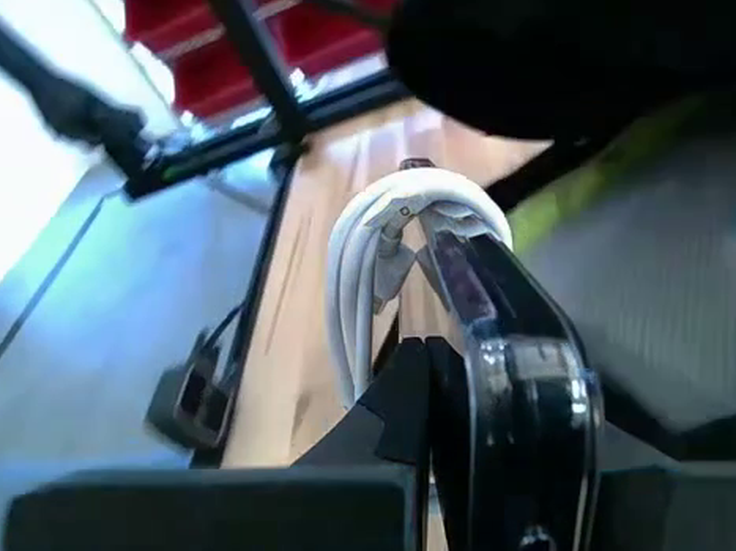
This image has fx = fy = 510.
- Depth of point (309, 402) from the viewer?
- Roughly 14.0 inches
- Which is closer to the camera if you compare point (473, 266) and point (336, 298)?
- Point (473, 266)
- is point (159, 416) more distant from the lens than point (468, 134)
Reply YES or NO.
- NO
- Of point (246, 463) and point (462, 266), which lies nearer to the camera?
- Point (462, 266)
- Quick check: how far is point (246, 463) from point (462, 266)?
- Roughly 12.3 inches
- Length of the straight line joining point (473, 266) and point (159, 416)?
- Roughly 12.3 inches
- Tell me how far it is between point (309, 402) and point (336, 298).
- Roughly 10.1 inches
